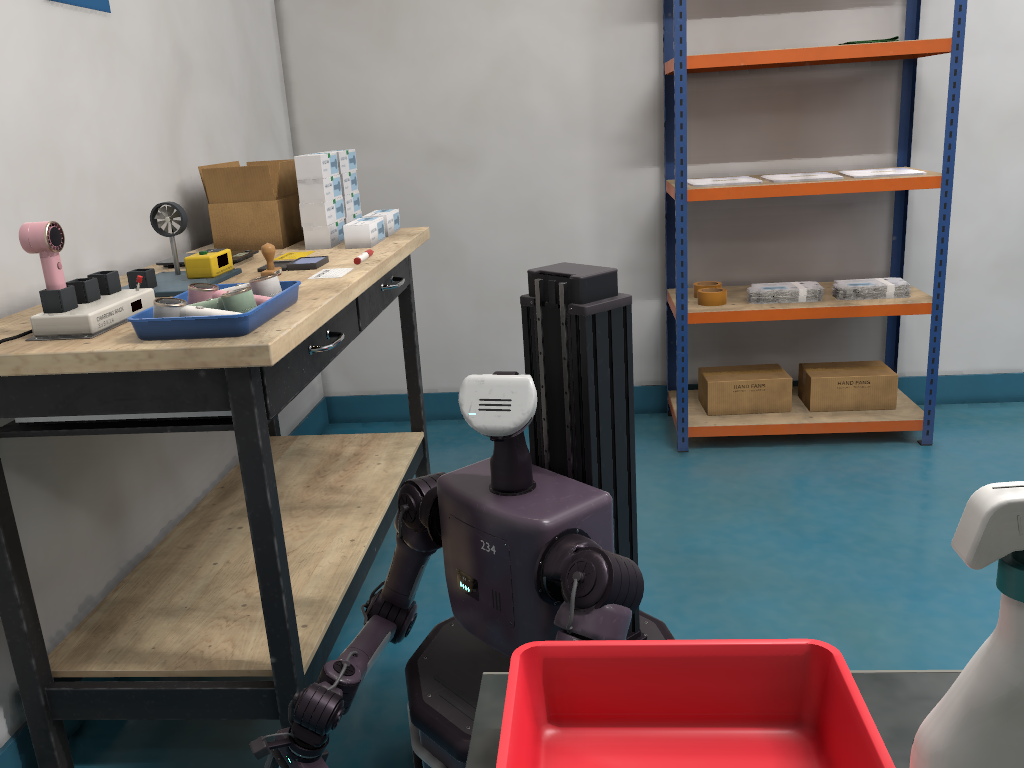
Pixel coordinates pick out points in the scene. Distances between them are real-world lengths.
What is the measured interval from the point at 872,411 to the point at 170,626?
252.1 cm

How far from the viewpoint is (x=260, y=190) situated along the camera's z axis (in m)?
2.465

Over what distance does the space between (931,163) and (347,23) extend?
7.424 feet

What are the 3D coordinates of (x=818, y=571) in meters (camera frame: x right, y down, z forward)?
(0.823, 0.503, 2.408)

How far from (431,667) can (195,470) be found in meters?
1.247

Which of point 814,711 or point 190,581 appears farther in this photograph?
point 190,581

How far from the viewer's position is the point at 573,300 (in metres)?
1.461

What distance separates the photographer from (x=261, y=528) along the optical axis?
1558 millimetres

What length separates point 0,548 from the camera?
5.286 ft

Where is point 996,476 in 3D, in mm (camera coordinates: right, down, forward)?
(1579, 301, 2924)

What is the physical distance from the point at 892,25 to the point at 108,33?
2624mm

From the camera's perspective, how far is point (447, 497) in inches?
60.17

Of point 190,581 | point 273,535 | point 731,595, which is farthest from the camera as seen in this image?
point 731,595

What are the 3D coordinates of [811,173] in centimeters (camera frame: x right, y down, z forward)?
(107.0, -75.2, 320.6)

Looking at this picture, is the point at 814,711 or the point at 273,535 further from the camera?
the point at 273,535

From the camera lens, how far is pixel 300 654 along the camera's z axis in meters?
1.670

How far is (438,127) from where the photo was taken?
11.403 feet

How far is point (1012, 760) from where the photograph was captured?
1.596 ft

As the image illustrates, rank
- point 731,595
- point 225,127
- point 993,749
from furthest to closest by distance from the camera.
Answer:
1. point 225,127
2. point 731,595
3. point 993,749

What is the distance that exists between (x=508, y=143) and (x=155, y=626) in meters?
2.273

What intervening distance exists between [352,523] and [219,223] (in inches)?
36.51

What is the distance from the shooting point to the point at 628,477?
1.591 metres

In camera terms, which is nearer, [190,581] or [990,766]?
[990,766]
